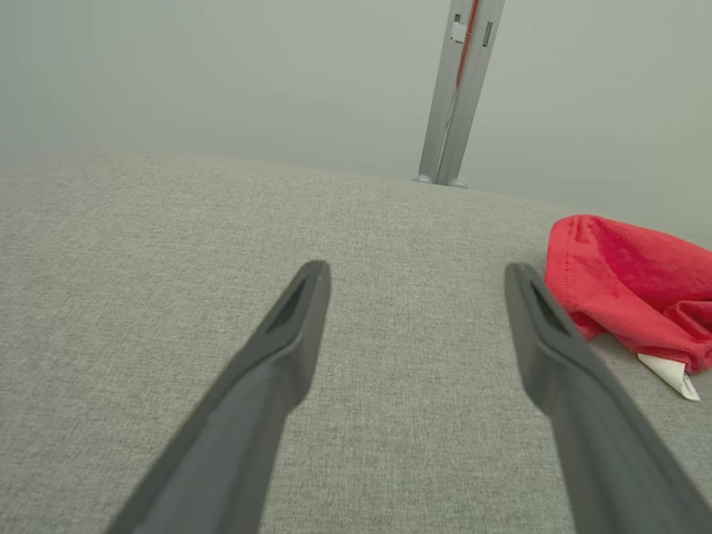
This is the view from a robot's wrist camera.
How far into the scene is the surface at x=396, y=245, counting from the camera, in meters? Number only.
0.321
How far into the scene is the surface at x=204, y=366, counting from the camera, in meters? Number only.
0.223
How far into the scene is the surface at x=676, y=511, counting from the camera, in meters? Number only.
0.049
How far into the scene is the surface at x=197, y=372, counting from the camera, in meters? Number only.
0.221
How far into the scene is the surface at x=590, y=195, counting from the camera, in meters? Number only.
0.780
